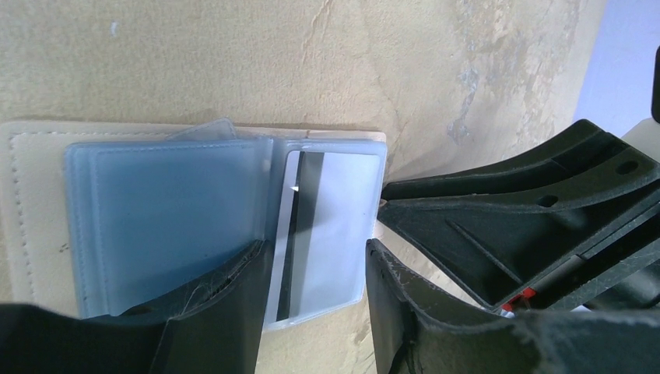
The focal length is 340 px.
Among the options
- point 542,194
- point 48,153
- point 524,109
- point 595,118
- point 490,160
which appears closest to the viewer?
point 48,153

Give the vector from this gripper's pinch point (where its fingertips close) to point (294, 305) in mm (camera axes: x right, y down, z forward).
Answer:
(-13, 33, 22)

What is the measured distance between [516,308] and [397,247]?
0.09 meters

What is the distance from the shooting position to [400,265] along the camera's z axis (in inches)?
4.29

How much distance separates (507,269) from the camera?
0.17 m

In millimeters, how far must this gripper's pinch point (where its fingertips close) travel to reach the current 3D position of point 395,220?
55

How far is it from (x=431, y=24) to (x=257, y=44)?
0.12 metres

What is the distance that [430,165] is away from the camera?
9.48 inches

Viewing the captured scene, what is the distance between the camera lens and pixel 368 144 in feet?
0.57

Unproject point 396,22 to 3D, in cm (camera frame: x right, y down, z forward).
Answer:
(3.2, -8.8, 17.5)

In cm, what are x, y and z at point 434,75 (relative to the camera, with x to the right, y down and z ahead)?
(6.4, -7.3, 21.3)

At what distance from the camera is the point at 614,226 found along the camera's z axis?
14.6cm

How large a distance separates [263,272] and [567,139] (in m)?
0.17

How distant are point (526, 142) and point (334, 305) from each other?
304 millimetres

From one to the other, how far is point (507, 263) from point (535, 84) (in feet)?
0.81

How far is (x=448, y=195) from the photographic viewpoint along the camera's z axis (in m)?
0.19

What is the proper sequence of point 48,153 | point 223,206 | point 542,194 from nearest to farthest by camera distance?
point 48,153
point 223,206
point 542,194

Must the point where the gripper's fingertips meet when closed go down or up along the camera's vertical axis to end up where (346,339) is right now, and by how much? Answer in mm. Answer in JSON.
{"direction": "down", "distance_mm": 78}

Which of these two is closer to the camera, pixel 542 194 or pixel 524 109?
pixel 542 194

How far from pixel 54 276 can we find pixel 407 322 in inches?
4.23

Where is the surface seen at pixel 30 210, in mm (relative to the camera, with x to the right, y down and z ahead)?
(-87, 6, 94)

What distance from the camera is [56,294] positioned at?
104mm

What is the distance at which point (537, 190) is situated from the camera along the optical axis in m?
0.16

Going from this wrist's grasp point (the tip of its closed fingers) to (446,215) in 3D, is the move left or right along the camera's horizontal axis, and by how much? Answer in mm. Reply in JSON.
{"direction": "right", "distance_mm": 66}

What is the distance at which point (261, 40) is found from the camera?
0.13m

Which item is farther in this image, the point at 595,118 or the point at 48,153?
the point at 595,118

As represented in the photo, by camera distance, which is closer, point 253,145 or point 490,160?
point 253,145
